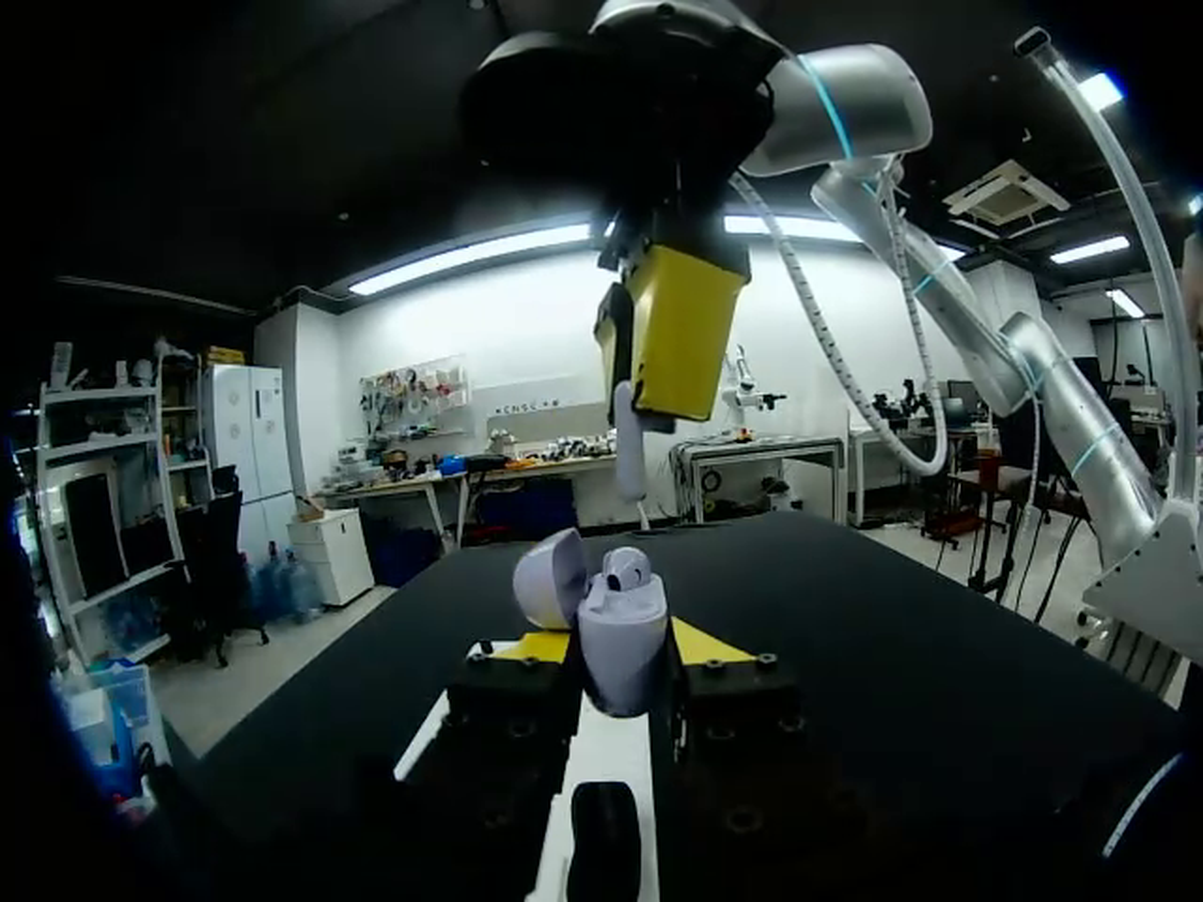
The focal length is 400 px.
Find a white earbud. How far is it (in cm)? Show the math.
Location: (624, 564)
Edges: (602, 574), (649, 562)
Span in the image = √((649 - 602)² + (574 - 562)²) = 49 px
True span ≈ 1.4 cm
Distance = focal length × true span / span in the image = 400 × 1.4 / 49 = 11.4 cm
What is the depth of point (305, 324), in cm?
256.0
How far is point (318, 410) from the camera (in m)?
2.784
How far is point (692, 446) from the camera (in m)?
2.478
